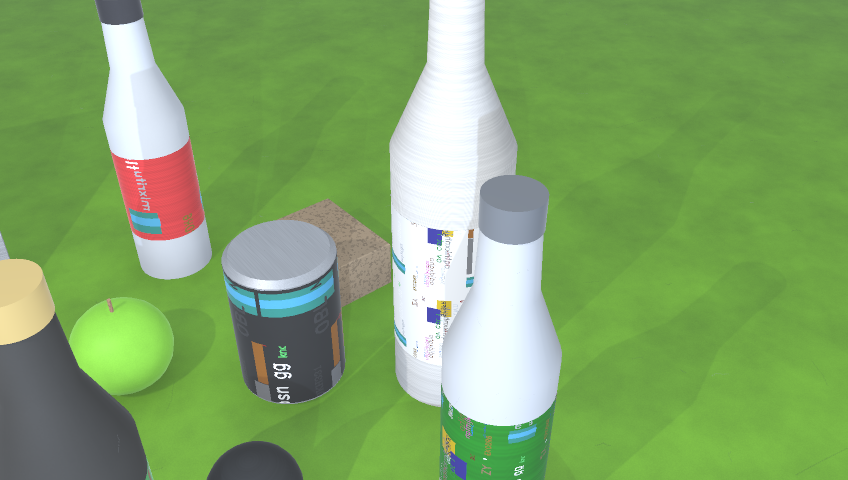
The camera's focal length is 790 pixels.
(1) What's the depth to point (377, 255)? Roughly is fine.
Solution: 0.63 meters
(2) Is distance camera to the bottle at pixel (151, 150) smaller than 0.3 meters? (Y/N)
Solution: N
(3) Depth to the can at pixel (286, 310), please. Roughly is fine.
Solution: 0.50 meters
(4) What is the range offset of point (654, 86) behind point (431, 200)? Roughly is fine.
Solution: 0.52 meters
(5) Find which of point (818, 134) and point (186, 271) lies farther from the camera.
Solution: Point (818, 134)
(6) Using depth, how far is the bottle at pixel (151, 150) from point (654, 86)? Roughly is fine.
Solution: 0.63 meters
